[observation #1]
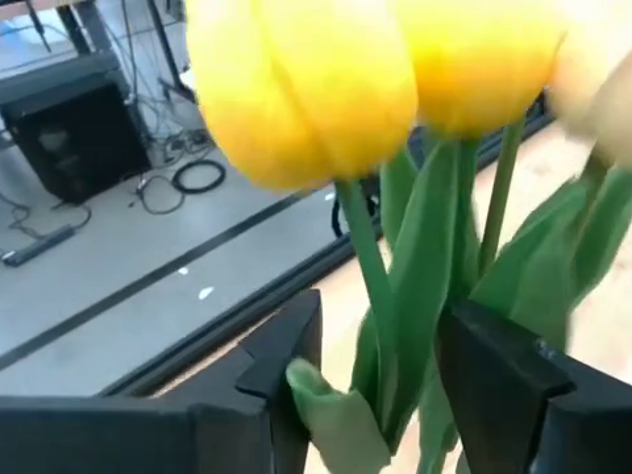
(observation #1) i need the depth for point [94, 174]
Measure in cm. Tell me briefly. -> Close to 229 cm.
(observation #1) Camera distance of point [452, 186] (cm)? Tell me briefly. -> Looks like 8 cm.
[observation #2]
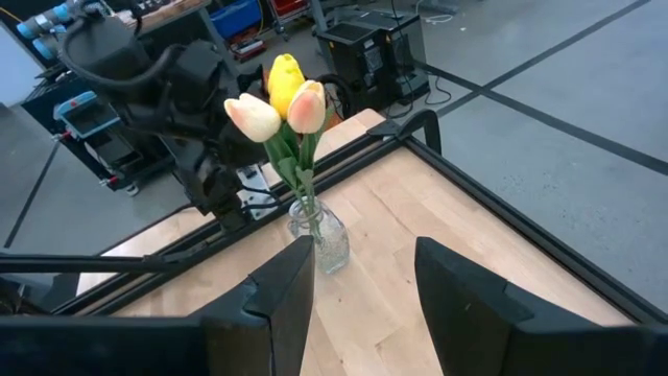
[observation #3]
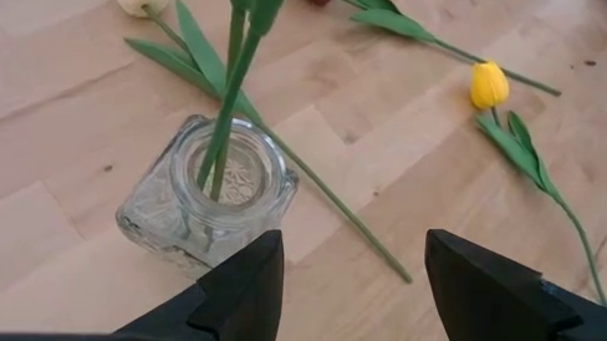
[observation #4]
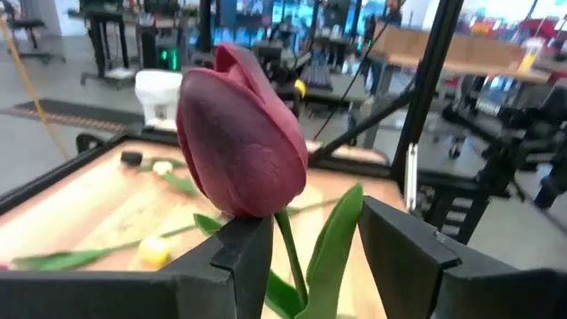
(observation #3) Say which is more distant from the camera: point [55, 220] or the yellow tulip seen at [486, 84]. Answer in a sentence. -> My answer is the yellow tulip seen at [486, 84].
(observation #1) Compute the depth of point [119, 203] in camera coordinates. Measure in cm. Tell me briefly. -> Close to 225 cm.
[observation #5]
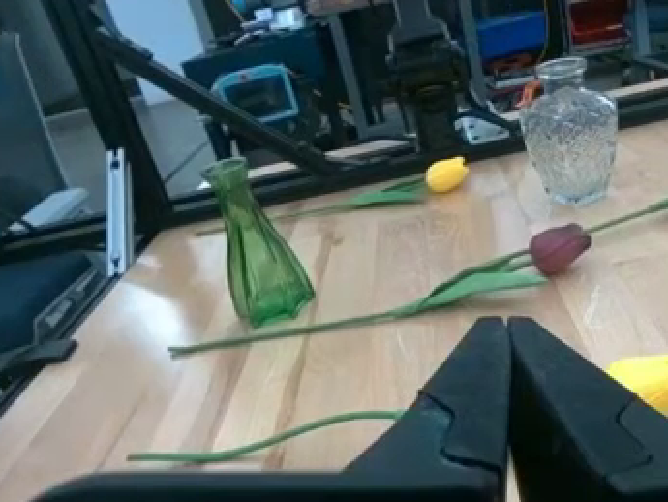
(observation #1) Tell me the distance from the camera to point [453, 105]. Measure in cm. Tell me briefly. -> Somewhere near 7 cm.
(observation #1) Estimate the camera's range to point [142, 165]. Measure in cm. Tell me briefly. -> 246 cm.
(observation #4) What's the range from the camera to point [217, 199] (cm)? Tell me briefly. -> Depth: 9 cm.
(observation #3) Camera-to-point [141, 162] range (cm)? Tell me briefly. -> 28 cm.
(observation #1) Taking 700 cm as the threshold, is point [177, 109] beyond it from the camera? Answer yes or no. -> no
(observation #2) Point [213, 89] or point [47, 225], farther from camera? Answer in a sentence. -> Point [47, 225] is the more distant one.
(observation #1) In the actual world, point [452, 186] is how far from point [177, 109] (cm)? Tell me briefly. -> 328 cm
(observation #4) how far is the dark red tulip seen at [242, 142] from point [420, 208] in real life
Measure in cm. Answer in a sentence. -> The distance is about 80 cm.
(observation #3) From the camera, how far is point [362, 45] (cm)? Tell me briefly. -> Roughly 38 cm.
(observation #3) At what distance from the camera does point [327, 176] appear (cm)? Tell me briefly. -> Estimated at 32 cm.
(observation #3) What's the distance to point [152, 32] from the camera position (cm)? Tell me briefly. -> Around 31 cm.
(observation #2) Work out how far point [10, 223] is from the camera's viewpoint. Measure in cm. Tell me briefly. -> Approximately 284 cm.
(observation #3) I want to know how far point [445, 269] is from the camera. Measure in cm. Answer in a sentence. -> It's about 9 cm away.
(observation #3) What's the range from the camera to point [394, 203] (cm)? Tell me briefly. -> Approximately 33 cm.
